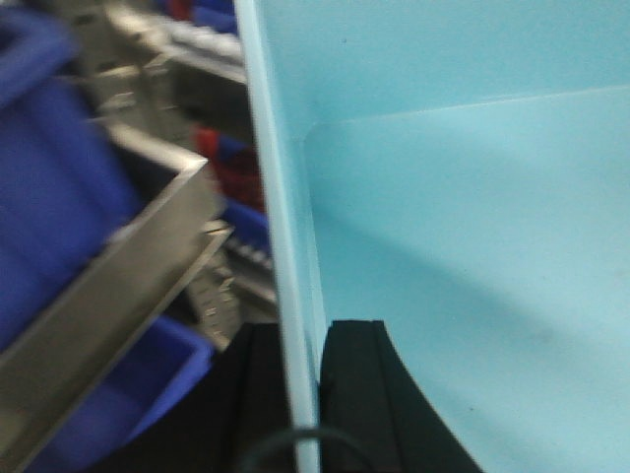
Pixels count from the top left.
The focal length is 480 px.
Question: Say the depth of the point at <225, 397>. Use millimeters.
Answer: 77 millimeters

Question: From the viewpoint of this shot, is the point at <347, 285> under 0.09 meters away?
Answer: no

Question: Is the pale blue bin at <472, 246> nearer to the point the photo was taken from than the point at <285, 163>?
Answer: no

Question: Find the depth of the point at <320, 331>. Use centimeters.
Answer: 15.6 centimeters

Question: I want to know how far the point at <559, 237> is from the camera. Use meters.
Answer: 0.192 meters

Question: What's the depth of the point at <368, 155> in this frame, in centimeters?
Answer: 21.5 centimeters

